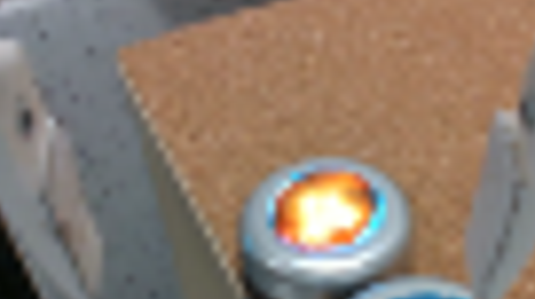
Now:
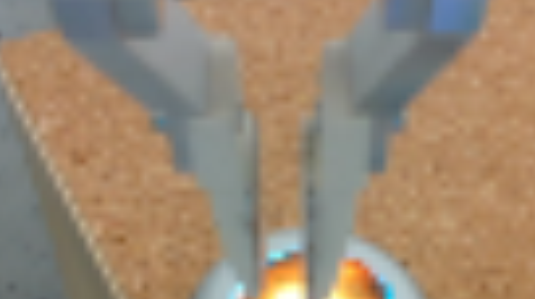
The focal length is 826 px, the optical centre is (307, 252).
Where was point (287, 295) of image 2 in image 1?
[307, 198]
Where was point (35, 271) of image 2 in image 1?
[149, 266]
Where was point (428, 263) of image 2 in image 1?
[427, 193]
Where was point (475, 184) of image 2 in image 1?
[470, 137]
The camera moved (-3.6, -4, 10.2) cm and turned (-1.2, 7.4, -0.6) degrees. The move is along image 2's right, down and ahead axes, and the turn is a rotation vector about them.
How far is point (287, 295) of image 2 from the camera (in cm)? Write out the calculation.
In image 1: (307, 198)
Lens distortion: small
Without the rotation = (307, 198) rotated by (1.2, -7.4, 0.6) degrees = (200, 179)
Disparity in y = 179 - 295 = -116 px
Pixels from centre = 179 - 252 = -73 px
Depth = (focal length · move down - pixels from centre · move ahead) / disparity = (826 · (-4) - (-73) · 10.2) / (-116) = (-3304 - (-744.6)) / (-116) = -2559.4 / (-116) = 22.1 cm
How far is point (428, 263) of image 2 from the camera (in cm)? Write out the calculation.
In image 1: (427, 193)
Lens distortion: small
Without the rotation = (427, 193) rotated by (1.2, -7.4, 0.6) degrees = (320, 177)
Disparity in x = 320 - 428 = -108 px
Pixels from centre = 320 - 307 = 13 px
Depth = (focal length · move right - pixels from centre · move ahead) / disparity = (826 · (-3.6) - 13 · 10.2) / (-108) = (-2973.6 - 132.6) / (-108) = -3106.2 / (-108) = 28.8 cm
